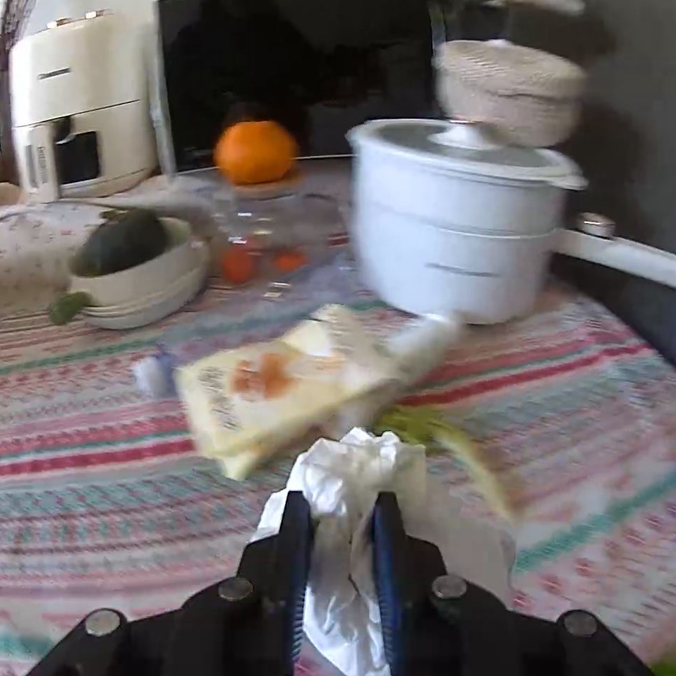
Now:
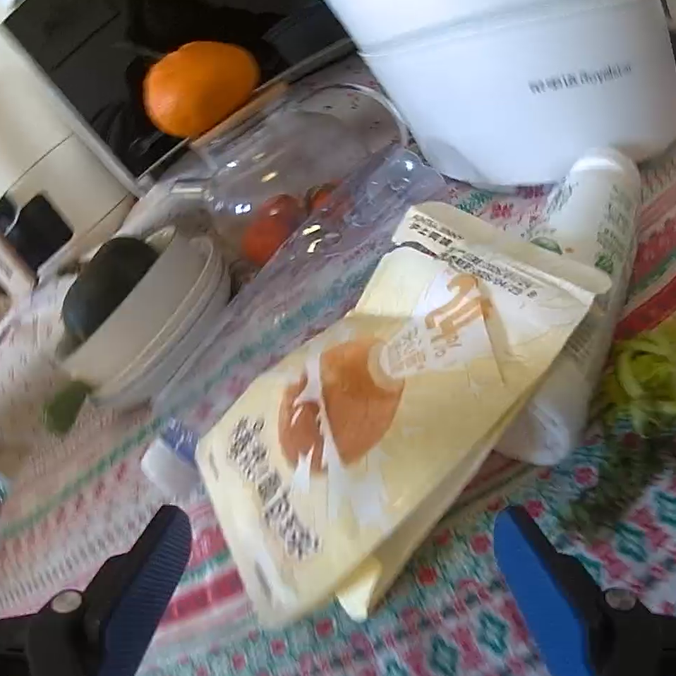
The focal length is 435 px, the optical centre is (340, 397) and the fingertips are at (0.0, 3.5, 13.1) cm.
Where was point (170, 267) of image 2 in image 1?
[179, 257]
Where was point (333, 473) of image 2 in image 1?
[257, 403]
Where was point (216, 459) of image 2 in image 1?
[190, 380]
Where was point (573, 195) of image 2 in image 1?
[414, 330]
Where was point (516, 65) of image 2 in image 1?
[426, 251]
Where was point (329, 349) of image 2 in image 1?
[268, 353]
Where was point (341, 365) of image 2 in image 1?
[271, 362]
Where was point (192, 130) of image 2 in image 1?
[238, 178]
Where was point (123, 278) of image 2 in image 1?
[147, 248]
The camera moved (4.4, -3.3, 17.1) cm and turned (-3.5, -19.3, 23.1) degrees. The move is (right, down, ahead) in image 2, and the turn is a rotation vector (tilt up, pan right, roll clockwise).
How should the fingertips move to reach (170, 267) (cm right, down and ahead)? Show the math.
Same point in image 1: (179, 257)
Lens distortion: too large to triangulate
Depth by eye ~ 28.2 cm
Right of the camera ~ -12.1 cm
Down from the camera ~ -9.2 cm
Offset = (right, down, depth) - fingertips = (-12.1, -9.2, 28.2) - (0.0, 3.5, 13.1) = (-12.1, -12.7, 15.1) cm
If I closed now, would that point be between the fingertips? no
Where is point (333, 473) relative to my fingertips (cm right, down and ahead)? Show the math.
Same point in image 1: (257, 403)
Lens distortion: small
With the camera's turn undone = (257, 403) rotated by (3.5, 19.3, -23.1) degrees = (405, 380)
Parallax in y = 380 - 473 = -93 px
Pixels from centre = 380 - 397 = -17 px
Depth = (focal length * move down - pixels from centre * move ahead) / parallax = (435 * (-3.3) - (-17) * 17.1) / (-93) = (-1435.5 - (-290.7)) / (-93) = -1144.8 / (-93) = 12.3 cm
Right of the camera = (x - centre x) * depth / focal length = (333 - 340) * 12.3 / 435 = -0.2 cm
Down from the camera = (y - centre y) * depth / focal length = (473 - 397) * 12.3 / 435 = 2.1 cm
Offset = (right, down, depth) - fingertips = (-0.2, 2.1, 12.3) - (0.0, 3.5, 13.1) = (-0.2, -1.4, -0.8) cm
If I closed now, would that point be between the fingertips? maybe
